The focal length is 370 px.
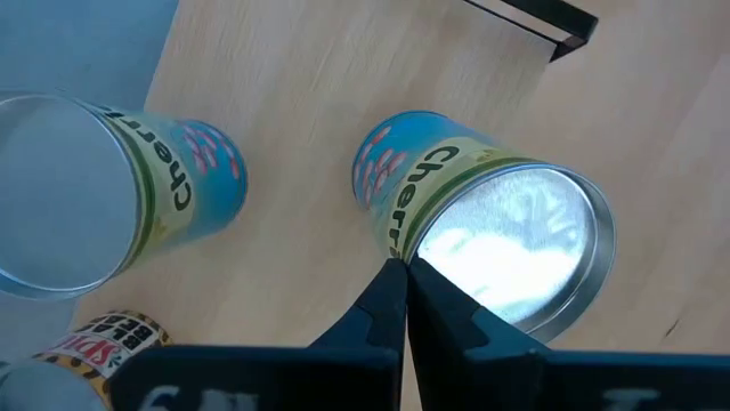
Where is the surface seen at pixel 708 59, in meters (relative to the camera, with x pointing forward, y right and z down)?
(0.332, 0.309, -0.136)

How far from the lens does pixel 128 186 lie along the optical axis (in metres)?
0.12

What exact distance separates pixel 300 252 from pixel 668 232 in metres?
0.36

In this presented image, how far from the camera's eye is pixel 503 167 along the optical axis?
0.335 ft

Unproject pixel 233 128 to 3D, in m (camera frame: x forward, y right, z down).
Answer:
(0.209, -0.077, -0.046)

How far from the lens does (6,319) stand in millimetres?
328

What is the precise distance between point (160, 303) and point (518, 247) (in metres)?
0.21

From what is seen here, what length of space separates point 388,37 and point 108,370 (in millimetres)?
224

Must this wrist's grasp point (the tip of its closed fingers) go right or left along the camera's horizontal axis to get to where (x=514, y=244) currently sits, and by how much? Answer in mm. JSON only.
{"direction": "right", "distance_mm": 38}

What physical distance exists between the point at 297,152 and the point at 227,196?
46mm

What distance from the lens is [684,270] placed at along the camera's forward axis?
360mm

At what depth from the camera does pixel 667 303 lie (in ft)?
1.20

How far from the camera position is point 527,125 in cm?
34.5

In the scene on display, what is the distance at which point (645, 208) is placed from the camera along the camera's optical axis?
13.87 inches

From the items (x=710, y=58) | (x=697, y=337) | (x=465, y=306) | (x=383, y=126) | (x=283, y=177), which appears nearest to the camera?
(x=465, y=306)

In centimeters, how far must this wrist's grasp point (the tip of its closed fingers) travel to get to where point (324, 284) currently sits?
11.9

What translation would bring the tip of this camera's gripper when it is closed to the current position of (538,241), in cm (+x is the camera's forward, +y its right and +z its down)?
(1.1, 4.6, -0.9)

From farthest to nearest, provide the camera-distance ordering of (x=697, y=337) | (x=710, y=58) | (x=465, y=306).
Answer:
(x=697, y=337) > (x=710, y=58) > (x=465, y=306)

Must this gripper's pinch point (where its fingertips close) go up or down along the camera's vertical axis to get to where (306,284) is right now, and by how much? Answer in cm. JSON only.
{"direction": "down", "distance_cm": 2.6}

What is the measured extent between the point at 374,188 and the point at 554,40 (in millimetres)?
133

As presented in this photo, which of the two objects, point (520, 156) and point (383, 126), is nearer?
point (520, 156)

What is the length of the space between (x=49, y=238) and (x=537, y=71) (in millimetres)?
229

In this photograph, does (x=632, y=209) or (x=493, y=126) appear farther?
(x=632, y=209)

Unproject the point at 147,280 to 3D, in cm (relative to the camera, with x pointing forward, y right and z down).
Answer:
(22.4, -13.5, 4.3)

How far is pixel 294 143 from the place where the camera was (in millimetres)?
209

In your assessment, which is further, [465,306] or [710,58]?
[710,58]

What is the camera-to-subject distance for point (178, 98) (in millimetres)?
207
